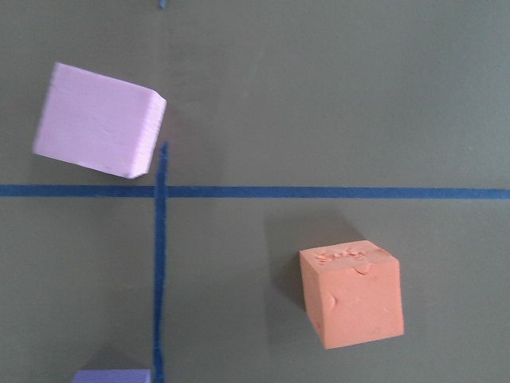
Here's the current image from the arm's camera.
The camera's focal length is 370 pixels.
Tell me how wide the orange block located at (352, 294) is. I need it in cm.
7.8 cm
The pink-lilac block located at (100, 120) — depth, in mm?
233 mm
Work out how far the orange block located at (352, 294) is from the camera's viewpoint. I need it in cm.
26.4 cm
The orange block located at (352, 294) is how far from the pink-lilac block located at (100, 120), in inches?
8.1 in
